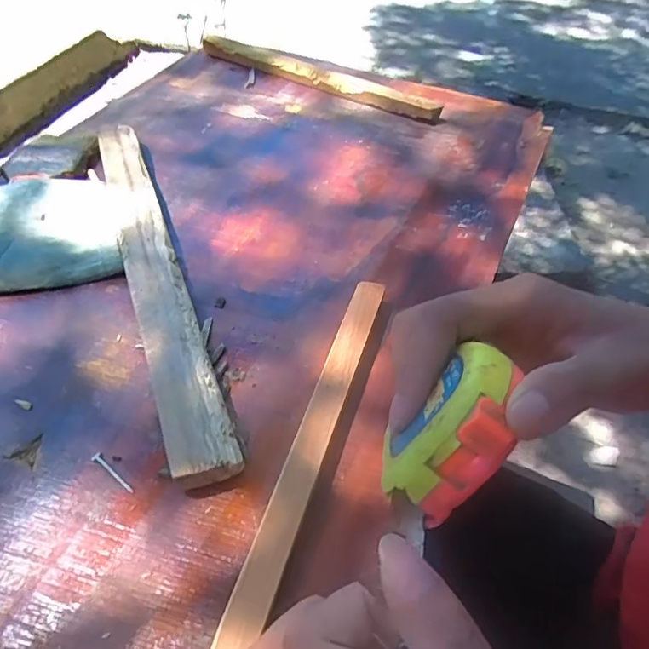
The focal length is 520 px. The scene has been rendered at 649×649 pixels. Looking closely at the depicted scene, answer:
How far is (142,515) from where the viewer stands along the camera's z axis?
25.7 cm

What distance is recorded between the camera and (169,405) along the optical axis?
270 millimetres

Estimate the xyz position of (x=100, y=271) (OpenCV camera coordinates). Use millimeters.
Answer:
(-151, -36, 355)

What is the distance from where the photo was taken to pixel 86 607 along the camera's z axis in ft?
0.754

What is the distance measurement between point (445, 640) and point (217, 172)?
1.272 ft

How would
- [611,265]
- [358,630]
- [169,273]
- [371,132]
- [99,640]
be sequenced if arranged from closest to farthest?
1. [358,630]
2. [99,640]
3. [169,273]
4. [371,132]
5. [611,265]

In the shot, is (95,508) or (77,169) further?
(77,169)

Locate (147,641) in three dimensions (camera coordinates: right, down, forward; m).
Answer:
(-0.075, 0.134, 0.222)

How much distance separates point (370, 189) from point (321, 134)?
3.79 inches

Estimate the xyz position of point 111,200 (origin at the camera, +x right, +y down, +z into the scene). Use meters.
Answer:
(-0.160, -0.093, 0.394)

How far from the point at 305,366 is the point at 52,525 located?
0.152 metres

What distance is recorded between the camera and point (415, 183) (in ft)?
1.449

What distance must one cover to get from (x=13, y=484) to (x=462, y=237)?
13.00 inches

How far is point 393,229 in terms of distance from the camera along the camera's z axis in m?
0.401

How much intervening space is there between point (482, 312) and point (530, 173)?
0.973 feet

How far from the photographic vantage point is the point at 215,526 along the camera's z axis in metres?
0.255

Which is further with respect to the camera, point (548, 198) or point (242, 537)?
point (548, 198)

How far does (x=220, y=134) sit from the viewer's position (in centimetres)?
48.7

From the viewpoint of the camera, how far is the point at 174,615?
0.230m

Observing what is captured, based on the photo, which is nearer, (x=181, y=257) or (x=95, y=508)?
(x=95, y=508)

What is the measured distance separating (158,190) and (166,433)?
0.234 m

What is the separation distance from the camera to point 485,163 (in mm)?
467

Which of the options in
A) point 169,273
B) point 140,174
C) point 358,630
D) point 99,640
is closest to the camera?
point 358,630
